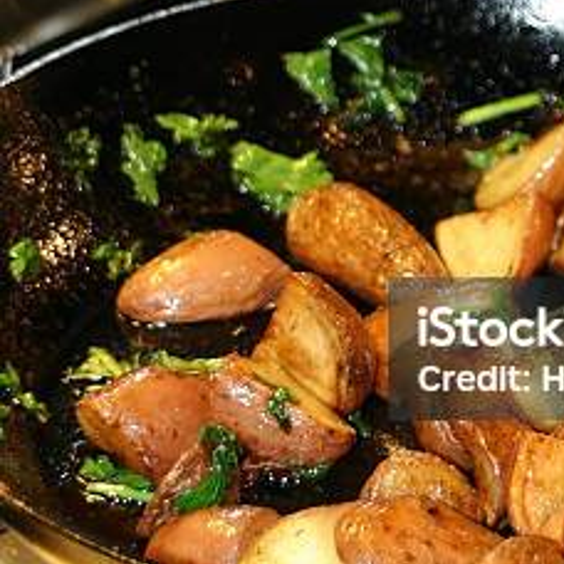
(1) If you measured straight from pixel (x=110, y=357) to the green leafy garnish near (x=275, y=174) with a ruler, what would you get (mm)? Answer in JSON.
Solution: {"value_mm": 97}
(2) Tell me how far into the scene the green leafy garnish near (x=275, y=174) sits, measured from the camera. Use mm. Answer in JSON.
Solution: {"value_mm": 883}
(3) Between pixel (x=298, y=441) and pixel (x=473, y=238), what's the distance (mm)? Answer in JSON.
Solution: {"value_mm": 106}
(4) From where this photo was taken, how far away is pixel (x=473, y=238) (mm)? Answer in JSON.
Solution: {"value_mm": 851}
(5) What's the camera's distance to pixel (x=298, y=441) (mm)? Answer in JSON.
Solution: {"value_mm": 766}
